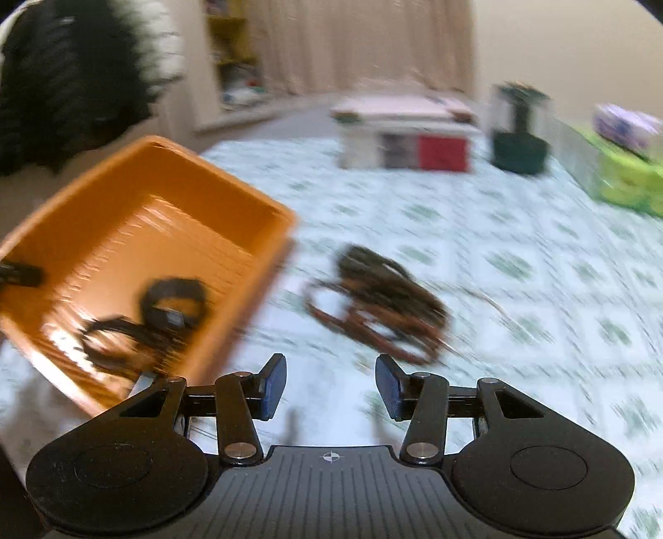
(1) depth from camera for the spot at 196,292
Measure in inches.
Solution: 9.3 inches.
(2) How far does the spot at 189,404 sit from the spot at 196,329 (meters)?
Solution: 0.165 meters.
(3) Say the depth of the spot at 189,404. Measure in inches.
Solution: 3.2 inches.
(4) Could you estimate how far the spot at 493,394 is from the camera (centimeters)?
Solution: 7.5 centimeters.
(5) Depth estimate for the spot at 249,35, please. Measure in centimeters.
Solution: 162.4 centimeters.
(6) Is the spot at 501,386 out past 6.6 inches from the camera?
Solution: Nope.
